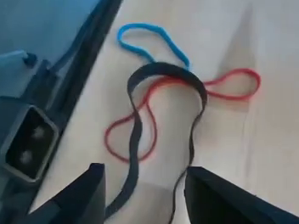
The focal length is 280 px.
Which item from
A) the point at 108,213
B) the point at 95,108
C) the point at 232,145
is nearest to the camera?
the point at 108,213

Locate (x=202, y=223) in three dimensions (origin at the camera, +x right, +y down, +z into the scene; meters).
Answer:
(0.017, 0.035, 0.087)

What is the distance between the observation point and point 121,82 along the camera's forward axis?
231 millimetres

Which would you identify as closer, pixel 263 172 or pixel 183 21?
pixel 263 172

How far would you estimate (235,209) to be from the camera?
0.069 meters

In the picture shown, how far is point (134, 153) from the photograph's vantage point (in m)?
0.196

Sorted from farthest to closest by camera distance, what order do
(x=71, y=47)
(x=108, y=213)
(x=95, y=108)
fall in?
1. (x=71, y=47)
2. (x=95, y=108)
3. (x=108, y=213)

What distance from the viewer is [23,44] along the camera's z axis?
1.483 meters

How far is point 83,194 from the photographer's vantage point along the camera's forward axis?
75 mm

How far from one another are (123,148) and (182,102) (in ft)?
0.190

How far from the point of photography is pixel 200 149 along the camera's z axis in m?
0.197

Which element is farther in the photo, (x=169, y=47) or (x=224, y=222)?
(x=169, y=47)

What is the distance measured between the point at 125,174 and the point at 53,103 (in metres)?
0.082

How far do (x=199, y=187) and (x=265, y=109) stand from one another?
13.9cm

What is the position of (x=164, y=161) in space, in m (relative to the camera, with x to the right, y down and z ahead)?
(0.010, 0.035, 0.194)

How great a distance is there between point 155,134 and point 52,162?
8.0 centimetres

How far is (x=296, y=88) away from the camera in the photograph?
0.707 feet

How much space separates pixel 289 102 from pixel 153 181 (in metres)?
0.115

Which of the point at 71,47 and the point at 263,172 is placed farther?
the point at 71,47

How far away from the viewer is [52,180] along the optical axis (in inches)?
7.55

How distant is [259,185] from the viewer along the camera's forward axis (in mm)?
182

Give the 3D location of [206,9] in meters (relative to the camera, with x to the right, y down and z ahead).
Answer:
(0.051, -0.095, 0.266)
